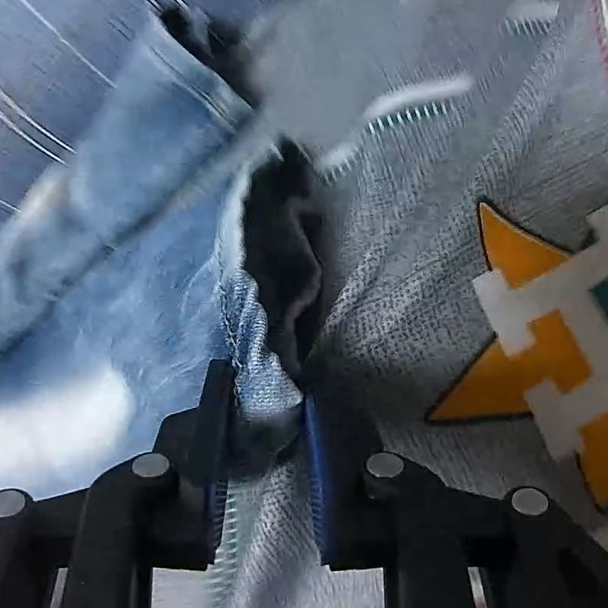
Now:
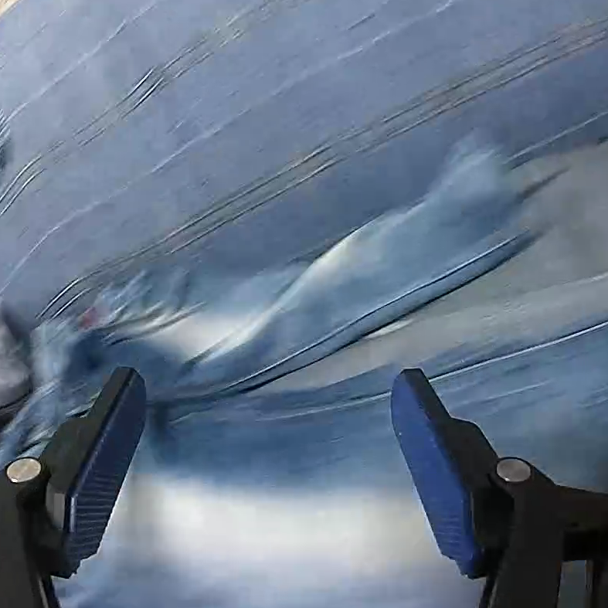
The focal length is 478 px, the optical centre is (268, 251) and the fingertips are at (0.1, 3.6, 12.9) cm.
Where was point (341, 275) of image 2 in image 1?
[41, 227]
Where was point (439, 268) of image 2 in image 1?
[144, 182]
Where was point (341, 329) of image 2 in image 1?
[52, 278]
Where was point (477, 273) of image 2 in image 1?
[187, 173]
